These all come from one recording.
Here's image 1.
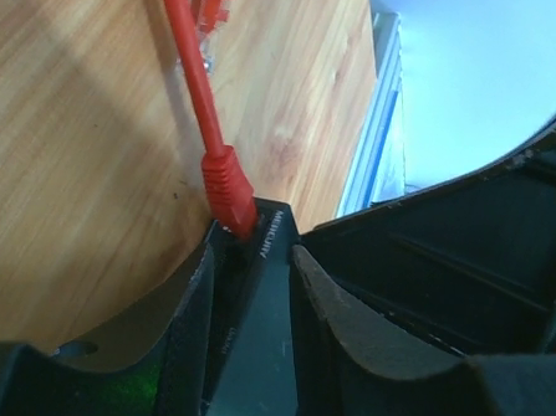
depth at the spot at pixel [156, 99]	13 cm.
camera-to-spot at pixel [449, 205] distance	15 cm.
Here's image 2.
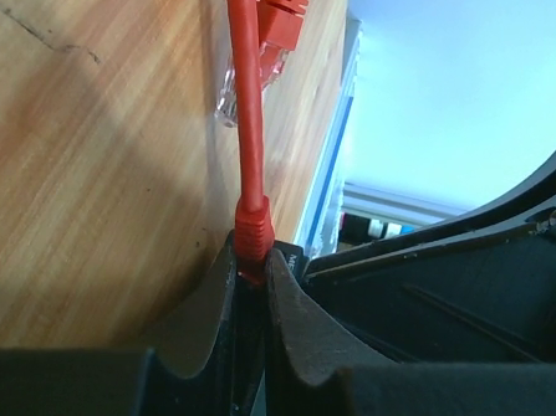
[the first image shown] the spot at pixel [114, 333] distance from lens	8 cm.
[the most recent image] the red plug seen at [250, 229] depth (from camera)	13 cm.
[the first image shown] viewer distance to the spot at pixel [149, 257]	14 cm.
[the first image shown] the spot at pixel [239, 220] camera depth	15 cm.
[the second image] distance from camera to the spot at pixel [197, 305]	10 cm.
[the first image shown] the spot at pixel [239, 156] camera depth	18 cm.
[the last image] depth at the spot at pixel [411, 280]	16 cm.
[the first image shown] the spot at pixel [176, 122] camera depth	14 cm.
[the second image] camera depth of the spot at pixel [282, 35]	11 cm.
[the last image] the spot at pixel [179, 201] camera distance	11 cm.
